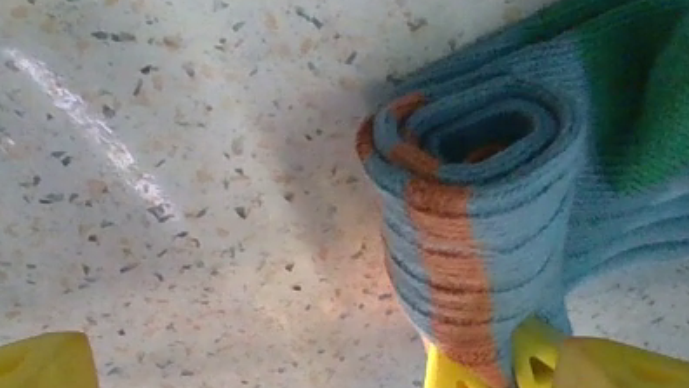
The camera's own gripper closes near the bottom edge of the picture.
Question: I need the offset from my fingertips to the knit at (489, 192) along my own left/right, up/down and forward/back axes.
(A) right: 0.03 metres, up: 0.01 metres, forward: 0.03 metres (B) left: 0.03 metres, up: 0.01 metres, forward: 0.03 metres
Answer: (A)

